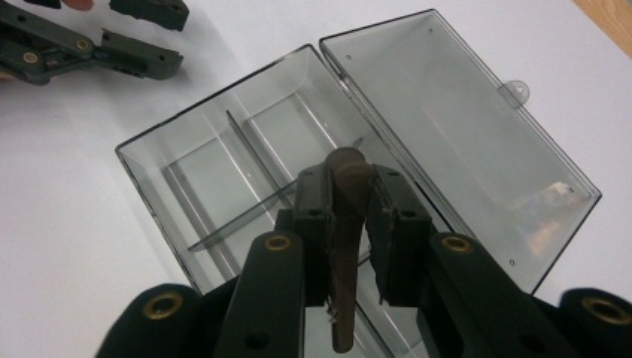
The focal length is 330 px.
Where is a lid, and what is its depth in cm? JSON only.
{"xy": [506, 187], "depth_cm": 22.4}
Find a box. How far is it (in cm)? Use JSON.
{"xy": [403, 99], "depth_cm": 23.6}
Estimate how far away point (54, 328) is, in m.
0.181
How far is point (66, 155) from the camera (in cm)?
20.7
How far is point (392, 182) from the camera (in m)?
0.091
